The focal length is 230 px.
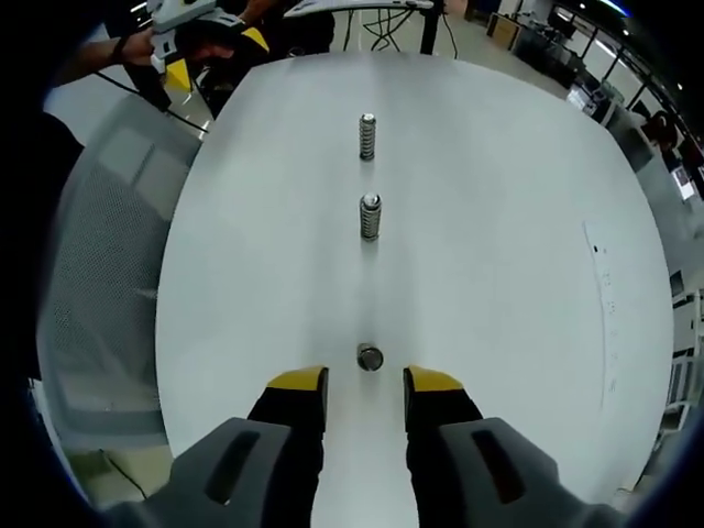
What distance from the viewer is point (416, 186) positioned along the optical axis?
0.749ft

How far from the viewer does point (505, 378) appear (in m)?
0.17

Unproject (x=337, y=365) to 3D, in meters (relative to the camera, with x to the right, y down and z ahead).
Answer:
(-0.020, 0.080, 0.179)

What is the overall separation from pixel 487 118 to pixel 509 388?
376mm

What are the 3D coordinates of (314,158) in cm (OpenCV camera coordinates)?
(-5.4, -12.5, 24.0)

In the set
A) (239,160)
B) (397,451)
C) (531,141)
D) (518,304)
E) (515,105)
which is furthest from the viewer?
(515,105)

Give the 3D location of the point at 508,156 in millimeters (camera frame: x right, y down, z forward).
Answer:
(205, -156, 249)

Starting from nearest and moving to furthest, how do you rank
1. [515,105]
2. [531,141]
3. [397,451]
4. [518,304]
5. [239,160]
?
[397,451]
[518,304]
[239,160]
[531,141]
[515,105]

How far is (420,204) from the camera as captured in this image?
222 millimetres

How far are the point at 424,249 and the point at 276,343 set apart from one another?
15.6 centimetres

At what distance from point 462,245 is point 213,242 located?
25.5 cm

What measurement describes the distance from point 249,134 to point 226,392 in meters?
0.32

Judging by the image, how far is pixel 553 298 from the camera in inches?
7.59

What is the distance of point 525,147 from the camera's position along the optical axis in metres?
0.26

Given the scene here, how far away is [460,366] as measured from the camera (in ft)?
0.58

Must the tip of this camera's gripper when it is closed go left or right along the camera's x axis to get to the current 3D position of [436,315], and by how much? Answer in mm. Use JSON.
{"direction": "right", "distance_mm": 61}

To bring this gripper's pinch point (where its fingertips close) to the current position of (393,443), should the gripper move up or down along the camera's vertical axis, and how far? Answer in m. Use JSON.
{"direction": "down", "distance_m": 0.089}

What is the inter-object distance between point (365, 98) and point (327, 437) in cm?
41.5

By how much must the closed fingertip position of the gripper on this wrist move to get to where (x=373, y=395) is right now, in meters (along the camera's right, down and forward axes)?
(0.006, 0.043, 0.047)

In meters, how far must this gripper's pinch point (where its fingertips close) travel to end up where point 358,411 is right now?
0.07

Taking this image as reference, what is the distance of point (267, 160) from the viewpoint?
24.2 centimetres

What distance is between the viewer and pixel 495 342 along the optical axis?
18.3cm

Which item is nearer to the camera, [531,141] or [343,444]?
[343,444]

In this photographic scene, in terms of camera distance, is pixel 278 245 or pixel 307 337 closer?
pixel 307 337

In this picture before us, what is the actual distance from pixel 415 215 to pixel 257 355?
19.6 centimetres

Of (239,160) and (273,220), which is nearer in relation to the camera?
(273,220)

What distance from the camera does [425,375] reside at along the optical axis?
3.75 inches
